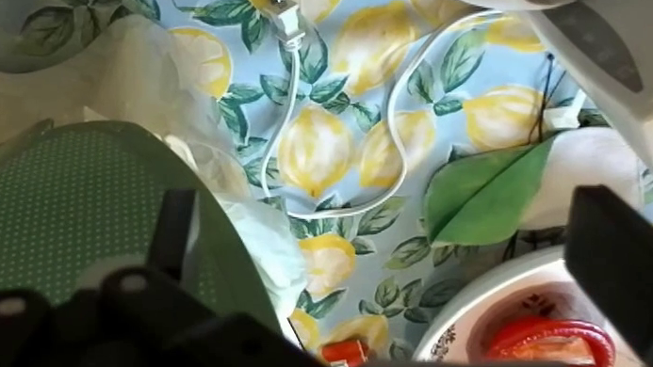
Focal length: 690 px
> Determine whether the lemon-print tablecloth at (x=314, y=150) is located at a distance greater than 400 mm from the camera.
Yes.
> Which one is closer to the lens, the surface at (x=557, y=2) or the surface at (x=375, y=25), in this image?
surface at (x=557, y=2)
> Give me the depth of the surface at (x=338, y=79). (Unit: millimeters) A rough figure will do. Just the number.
571
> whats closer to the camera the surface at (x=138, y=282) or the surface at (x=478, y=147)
surface at (x=138, y=282)
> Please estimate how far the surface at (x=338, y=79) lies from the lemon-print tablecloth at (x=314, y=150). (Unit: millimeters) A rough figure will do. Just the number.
69
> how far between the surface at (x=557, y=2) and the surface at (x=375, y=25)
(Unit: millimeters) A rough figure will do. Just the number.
202
